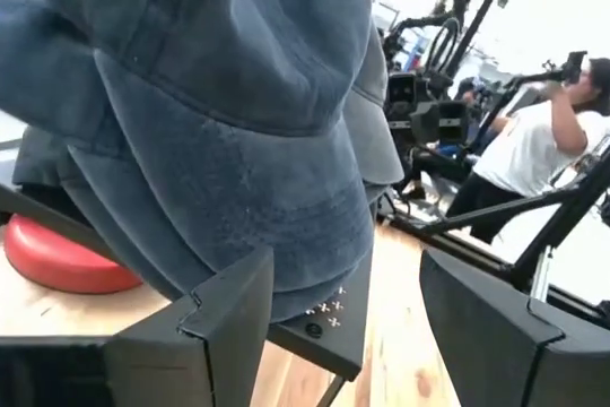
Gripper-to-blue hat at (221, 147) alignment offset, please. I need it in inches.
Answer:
Move 2.1 inches left and 0.9 inches up.
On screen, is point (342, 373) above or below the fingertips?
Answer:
In the image, point (342, 373) is below the fingertips.
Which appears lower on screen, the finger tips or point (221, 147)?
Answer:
In the picture, the finger tips appear lower than point (221, 147).
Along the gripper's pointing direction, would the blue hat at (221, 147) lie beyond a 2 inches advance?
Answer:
Yes
